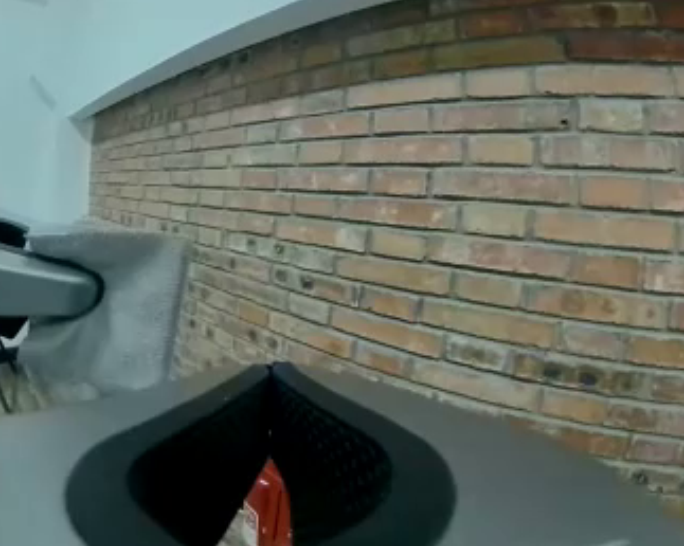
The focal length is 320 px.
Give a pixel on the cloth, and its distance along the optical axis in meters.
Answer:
(117, 303), 0.156 meters

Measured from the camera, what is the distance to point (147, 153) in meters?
1.03

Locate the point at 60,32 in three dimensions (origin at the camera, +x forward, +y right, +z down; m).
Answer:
(1.036, -1.552, -1.323)

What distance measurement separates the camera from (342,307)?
70.5cm

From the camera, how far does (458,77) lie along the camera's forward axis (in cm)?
51.1

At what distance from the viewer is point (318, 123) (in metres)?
0.66

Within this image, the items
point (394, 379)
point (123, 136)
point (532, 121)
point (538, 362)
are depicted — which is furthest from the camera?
point (123, 136)

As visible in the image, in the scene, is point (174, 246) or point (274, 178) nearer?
point (174, 246)

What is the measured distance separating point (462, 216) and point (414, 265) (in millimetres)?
126

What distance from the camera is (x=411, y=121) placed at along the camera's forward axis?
0.57 m

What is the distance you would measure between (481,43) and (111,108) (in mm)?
1618

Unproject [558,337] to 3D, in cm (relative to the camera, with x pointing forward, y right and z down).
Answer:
(51.2, 36.1, 11.6)

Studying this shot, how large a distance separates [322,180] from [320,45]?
32.3cm

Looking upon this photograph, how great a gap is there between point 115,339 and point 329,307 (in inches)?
22.56

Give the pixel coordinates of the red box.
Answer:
(265, 528)

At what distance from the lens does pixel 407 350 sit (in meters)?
0.65

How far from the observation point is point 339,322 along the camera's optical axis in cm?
71.2

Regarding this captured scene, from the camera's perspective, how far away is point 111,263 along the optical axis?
0.15 meters

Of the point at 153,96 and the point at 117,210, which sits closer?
the point at 153,96
